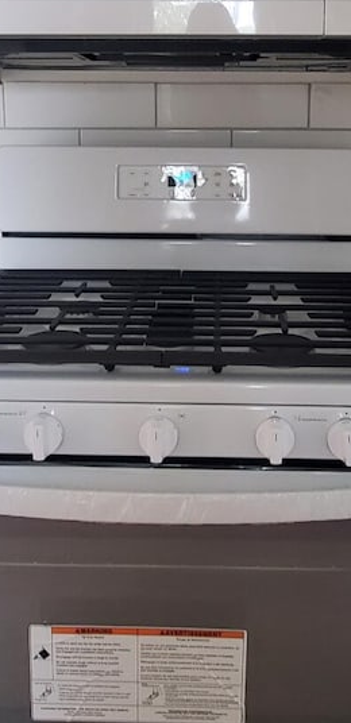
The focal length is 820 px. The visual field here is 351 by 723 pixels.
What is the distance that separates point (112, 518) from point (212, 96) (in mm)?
889

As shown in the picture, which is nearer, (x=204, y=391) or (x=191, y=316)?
(x=204, y=391)

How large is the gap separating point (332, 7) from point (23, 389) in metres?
0.72

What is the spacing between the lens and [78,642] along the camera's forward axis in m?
1.20

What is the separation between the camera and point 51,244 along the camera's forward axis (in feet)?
5.12

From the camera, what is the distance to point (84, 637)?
120 centimetres

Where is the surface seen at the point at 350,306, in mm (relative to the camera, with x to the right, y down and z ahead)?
(287, -94, 1341)

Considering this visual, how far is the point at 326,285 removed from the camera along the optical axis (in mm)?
1485

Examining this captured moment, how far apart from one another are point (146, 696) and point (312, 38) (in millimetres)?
985

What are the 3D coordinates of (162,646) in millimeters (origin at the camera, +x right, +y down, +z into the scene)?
(-16, 385, 1194)

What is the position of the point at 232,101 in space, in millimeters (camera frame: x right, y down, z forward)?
(115, -524, 1595)

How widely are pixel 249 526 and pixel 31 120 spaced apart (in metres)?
0.94

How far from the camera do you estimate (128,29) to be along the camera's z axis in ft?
3.91

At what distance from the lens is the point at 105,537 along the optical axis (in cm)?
116

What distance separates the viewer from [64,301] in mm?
1354

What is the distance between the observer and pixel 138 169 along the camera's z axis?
1.52 metres

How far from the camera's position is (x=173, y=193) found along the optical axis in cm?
152

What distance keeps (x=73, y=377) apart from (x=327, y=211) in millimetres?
658

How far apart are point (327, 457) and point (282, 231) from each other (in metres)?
0.56
